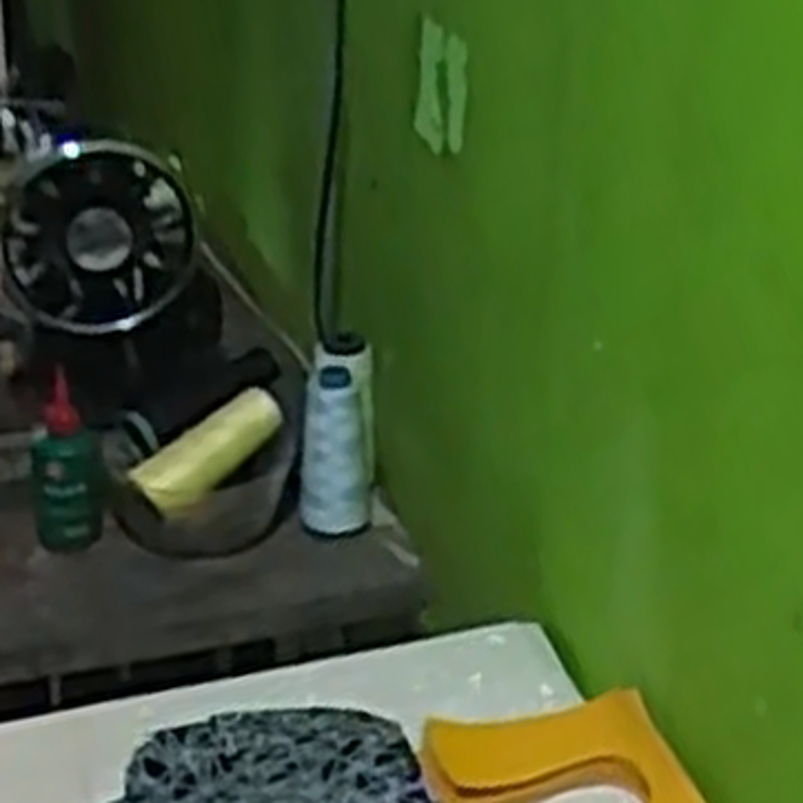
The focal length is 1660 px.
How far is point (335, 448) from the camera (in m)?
1.107
